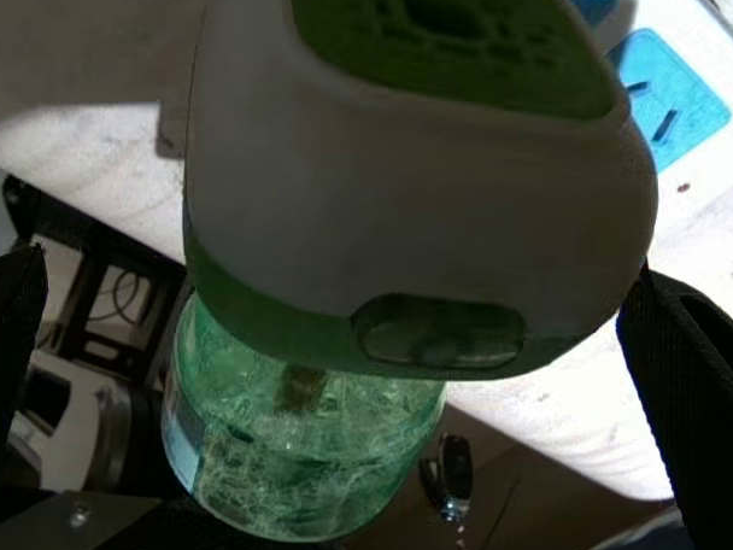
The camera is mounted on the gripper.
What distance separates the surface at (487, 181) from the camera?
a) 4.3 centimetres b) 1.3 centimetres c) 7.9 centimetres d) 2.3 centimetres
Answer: c
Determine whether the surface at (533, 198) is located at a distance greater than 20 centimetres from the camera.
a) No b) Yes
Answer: a
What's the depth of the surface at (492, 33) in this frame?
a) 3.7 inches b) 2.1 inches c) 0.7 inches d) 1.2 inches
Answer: a
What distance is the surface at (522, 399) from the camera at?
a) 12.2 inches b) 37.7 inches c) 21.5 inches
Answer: a
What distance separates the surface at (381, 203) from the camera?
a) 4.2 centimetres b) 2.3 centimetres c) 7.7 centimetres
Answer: c
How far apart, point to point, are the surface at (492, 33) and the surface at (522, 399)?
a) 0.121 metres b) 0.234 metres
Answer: b
